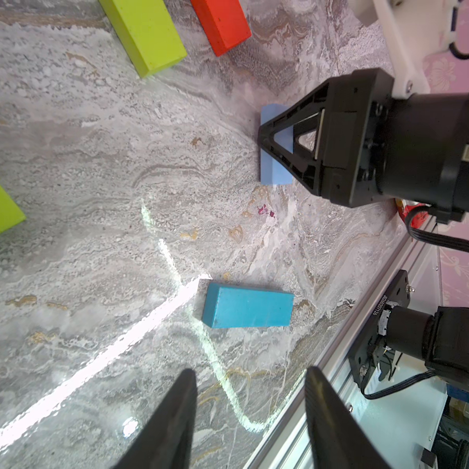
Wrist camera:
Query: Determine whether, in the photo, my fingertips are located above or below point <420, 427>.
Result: above
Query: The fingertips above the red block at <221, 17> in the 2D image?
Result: no
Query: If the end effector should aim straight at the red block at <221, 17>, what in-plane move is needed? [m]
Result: 0.020 left and 0.129 up
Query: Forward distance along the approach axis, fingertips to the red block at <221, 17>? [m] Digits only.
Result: 0.159
